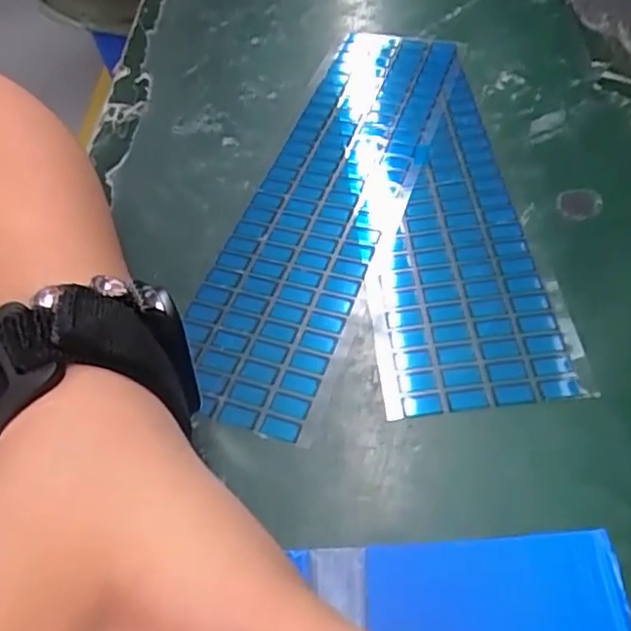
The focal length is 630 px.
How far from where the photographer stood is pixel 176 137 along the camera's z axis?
32.9 centimetres

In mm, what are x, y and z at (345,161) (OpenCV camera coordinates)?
(14, -74, 304)

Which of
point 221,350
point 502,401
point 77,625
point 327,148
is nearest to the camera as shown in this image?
point 77,625

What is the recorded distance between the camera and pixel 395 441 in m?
0.216

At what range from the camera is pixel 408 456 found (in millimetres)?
212

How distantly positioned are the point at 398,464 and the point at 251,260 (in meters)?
0.109

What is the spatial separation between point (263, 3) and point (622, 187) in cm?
24.6

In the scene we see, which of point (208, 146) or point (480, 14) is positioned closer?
point (208, 146)

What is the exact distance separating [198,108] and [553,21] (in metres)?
0.209

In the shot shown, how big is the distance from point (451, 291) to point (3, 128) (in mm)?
188

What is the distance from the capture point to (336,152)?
307mm

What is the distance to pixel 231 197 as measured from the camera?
29.4 centimetres

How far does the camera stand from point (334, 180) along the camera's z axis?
11.65 inches

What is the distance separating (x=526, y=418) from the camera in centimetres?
21.8

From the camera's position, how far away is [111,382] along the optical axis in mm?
151

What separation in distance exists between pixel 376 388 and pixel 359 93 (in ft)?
0.578

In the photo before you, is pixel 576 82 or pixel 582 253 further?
pixel 576 82

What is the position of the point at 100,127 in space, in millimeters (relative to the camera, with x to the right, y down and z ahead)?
(-116, -101, 341)

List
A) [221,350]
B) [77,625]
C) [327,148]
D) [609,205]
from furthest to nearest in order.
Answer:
1. [327,148]
2. [609,205]
3. [221,350]
4. [77,625]

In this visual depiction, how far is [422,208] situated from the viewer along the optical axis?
0.925 feet

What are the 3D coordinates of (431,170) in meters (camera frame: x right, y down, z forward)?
(0.053, -0.067, 0.293)

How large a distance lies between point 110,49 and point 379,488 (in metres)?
1.382

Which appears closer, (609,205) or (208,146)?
(609,205)
